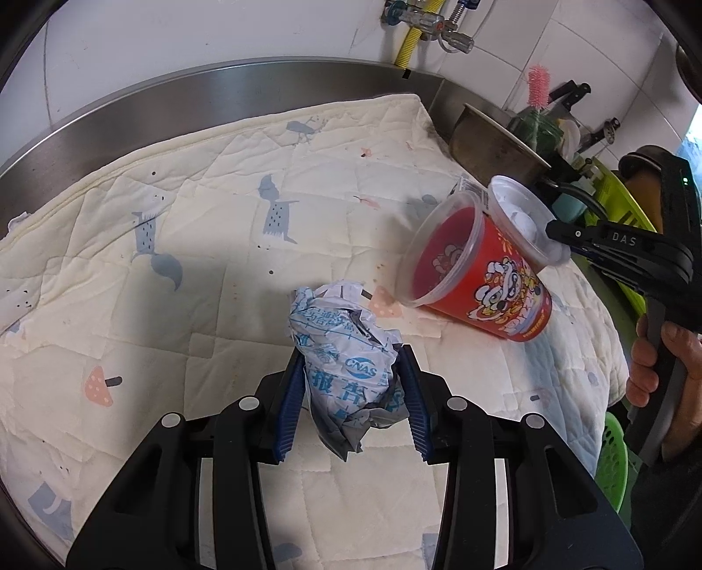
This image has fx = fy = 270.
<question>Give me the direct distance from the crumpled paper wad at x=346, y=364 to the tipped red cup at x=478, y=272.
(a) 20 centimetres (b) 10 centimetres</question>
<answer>(b)</answer>
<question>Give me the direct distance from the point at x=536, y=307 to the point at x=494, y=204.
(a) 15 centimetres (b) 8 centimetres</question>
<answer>(b)</answer>
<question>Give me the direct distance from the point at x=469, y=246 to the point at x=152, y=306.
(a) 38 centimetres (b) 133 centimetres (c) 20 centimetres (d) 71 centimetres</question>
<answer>(c)</answer>
